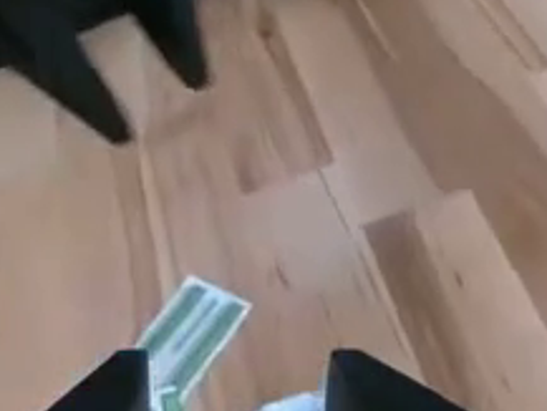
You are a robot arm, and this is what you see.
viewer distance to pixel (220, 278): 33.8 centimeters.
camera depth of pixel (172, 162): 39.4 centimeters.
straight-line distance pixel (109, 349) to pixel (518, 28): 23.2 centimeters.
pixel (245, 397) camera range: 29.9 centimeters.
true distance pixel (220, 278) to pixel (381, 258): 6.6 centimeters.
pixel (465, 349) depth: 29.0 centimeters.
real distance pixel (465, 349) to pixel (245, 397): 7.9 centimeters.
